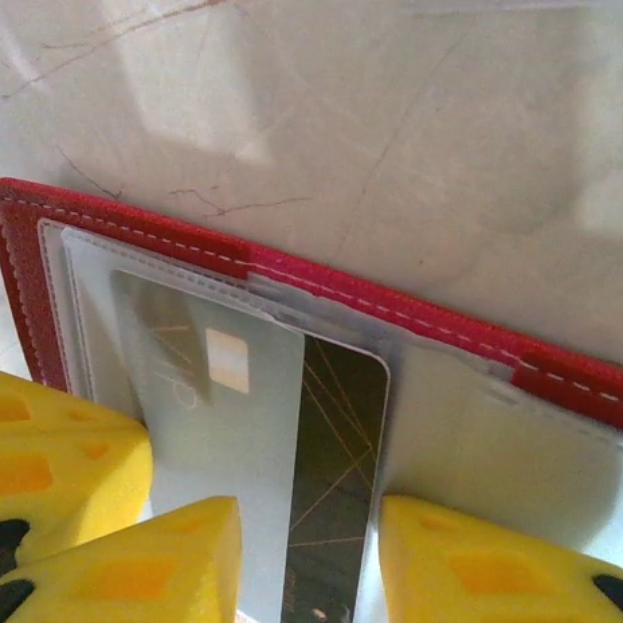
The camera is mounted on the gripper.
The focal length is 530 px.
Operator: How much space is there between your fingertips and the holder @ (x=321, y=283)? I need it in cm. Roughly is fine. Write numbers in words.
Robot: Four centimetres
